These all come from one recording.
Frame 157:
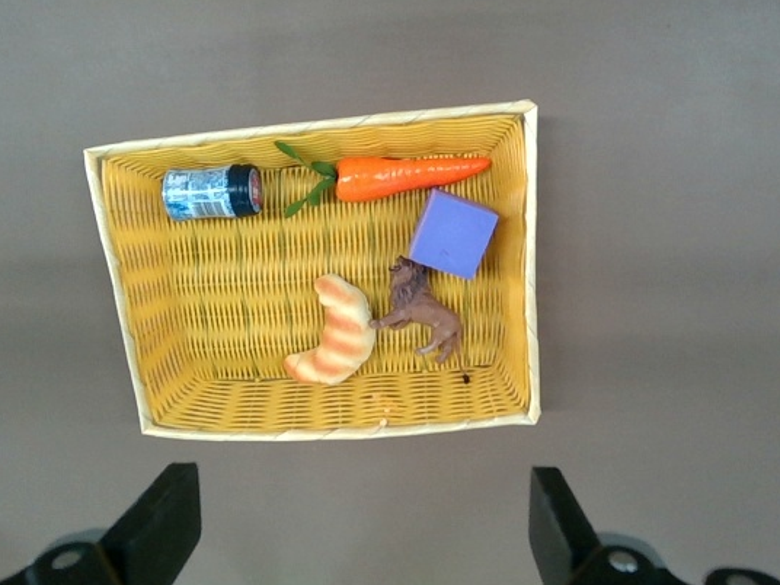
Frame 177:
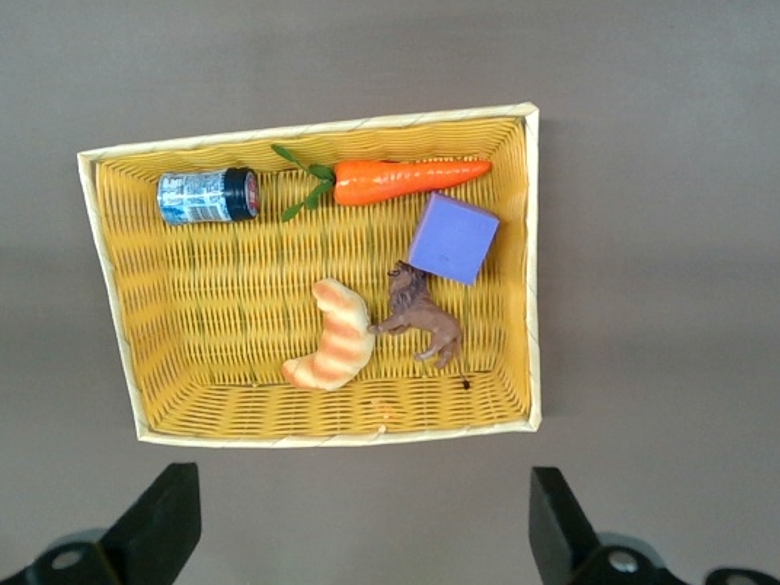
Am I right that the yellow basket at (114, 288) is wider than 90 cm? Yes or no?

no

